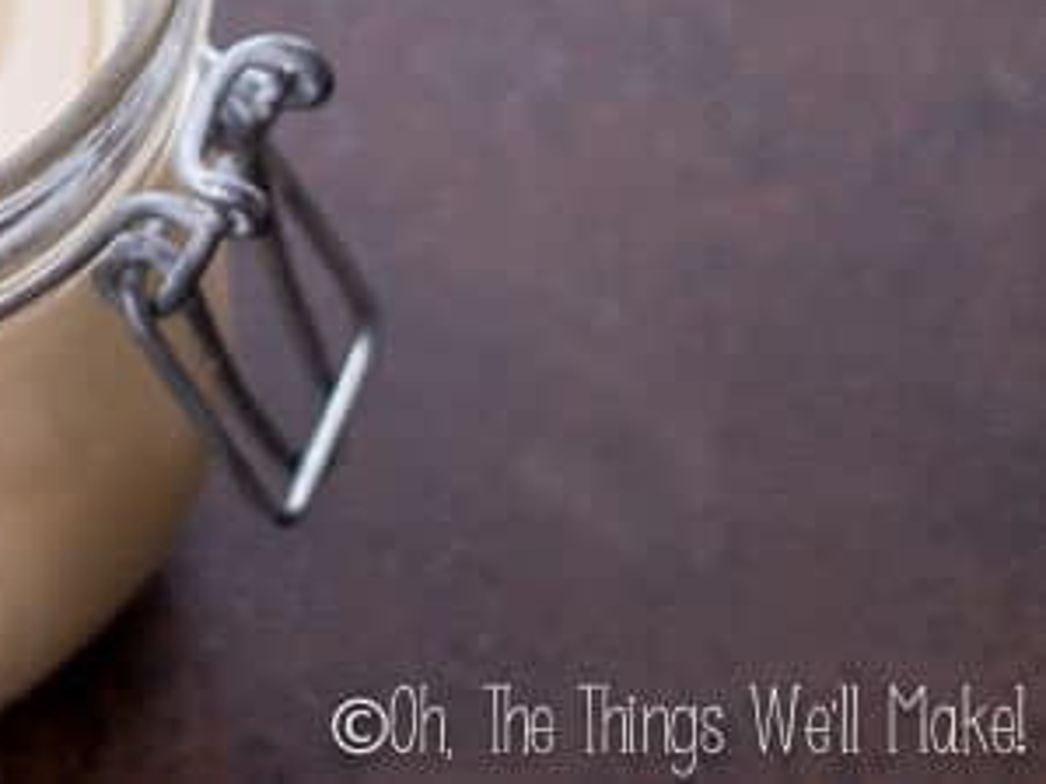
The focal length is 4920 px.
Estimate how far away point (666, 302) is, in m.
0.544
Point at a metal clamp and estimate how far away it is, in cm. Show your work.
Location: (194, 246)
Edge pixels: (222, 54), (264, 509)
Span in the image = √((264 - 222)² + (509 - 54)²) = 457 px
Actual span ≈ 4.4 cm
Distance = focal length · actual span / span in the image = 4920 · 4.4 / 457 = 47.4 cm
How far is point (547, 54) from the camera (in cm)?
57.0
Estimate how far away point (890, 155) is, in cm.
55.6
